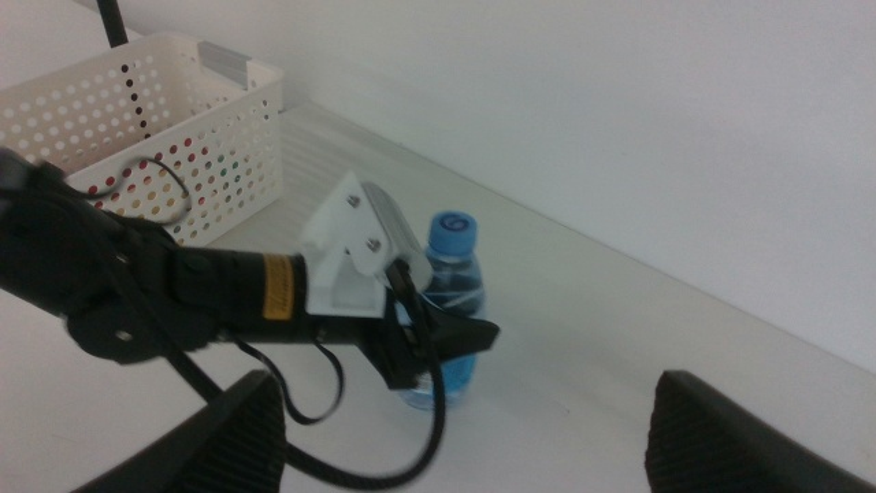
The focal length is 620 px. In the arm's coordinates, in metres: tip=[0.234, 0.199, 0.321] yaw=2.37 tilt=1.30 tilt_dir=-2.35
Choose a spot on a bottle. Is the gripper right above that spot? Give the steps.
Bottle: pixel (448, 293)
Where the gripper would land: below the image
Error right in the image ≈ 0.005 m
Error up in the image ≈ 0.220 m
Image right, in the arm's axes = (cos(yaw), sin(yaw)) = (cos(2.37), sin(2.37)) = (-0.717, 0.697)
Image up, in the arm's axes = (-sin(yaw), cos(yaw)) = (-0.697, -0.717)
Move = error right × image right + error up × image up = 0.005 × (-0.717, 0.697) + 0.220 × (-0.697, -0.717) = (-0.157, -0.154) m
Goal = tip + move = (0.234, 0.199) + (-0.157, -0.154) = (0.077, 0.045) m
Distance to move = √((-0.157)² + (-0.154)²) = 0.220 m
Lined up (within 0.02 m)? 0.220 ≥ 0.02, so no
